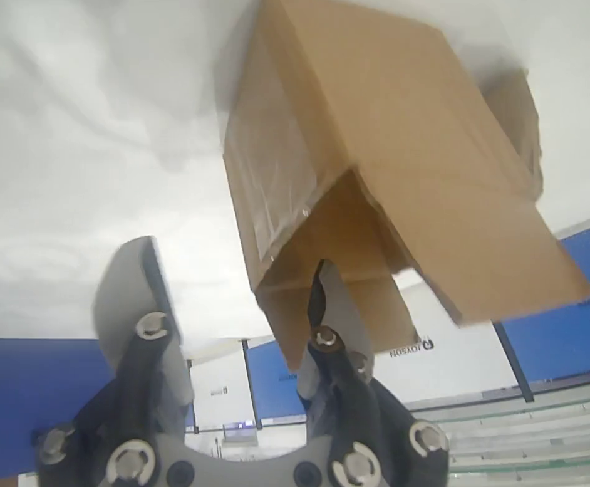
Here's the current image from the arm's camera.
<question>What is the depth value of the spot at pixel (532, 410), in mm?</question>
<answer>4167 millimetres.</answer>
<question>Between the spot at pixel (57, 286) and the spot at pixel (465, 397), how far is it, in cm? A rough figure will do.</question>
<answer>308 centimetres.</answer>
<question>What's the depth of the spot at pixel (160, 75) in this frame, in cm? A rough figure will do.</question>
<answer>12 centimetres.</answer>
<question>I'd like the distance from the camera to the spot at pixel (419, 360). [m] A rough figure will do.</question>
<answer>2.81 metres.</answer>
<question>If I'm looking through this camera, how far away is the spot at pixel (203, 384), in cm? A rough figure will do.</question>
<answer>436 centimetres.</answer>
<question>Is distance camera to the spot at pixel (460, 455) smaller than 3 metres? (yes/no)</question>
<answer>No.</answer>
